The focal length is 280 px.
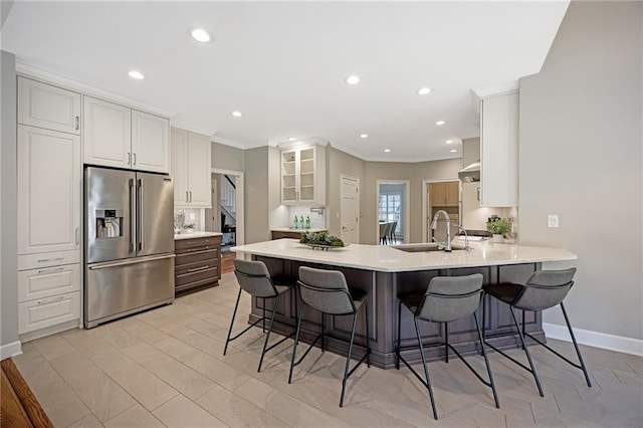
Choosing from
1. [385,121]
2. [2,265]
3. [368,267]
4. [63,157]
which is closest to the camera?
[368,267]

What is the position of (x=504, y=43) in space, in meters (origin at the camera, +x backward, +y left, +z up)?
(-2.30, -1.51, 1.40)

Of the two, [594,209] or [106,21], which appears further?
[594,209]

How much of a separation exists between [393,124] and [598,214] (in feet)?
9.14

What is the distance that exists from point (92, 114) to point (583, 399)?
5019 mm

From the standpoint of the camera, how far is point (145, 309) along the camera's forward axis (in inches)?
138

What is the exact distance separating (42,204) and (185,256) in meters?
1.74

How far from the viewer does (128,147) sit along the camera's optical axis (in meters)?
3.39

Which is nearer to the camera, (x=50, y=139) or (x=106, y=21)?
(x=106, y=21)

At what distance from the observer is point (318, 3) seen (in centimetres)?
187

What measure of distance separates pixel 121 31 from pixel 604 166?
426cm

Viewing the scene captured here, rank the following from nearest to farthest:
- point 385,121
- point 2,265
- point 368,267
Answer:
point 368,267, point 2,265, point 385,121

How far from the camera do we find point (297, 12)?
1955mm

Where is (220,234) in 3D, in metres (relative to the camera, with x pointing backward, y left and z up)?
(-4.70, 1.69, -0.35)

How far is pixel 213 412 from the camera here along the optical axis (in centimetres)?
177

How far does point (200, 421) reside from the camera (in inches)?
66.8

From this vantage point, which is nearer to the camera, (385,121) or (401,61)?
(401,61)

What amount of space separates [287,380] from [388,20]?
9.01 ft

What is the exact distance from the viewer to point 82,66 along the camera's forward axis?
8.79ft

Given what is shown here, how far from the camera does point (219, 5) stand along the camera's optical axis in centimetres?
190

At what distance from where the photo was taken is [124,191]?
10.6 feet

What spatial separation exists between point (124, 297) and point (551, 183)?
15.6 feet

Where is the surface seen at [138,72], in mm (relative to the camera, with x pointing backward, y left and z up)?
(-2801, 1833, 1411)
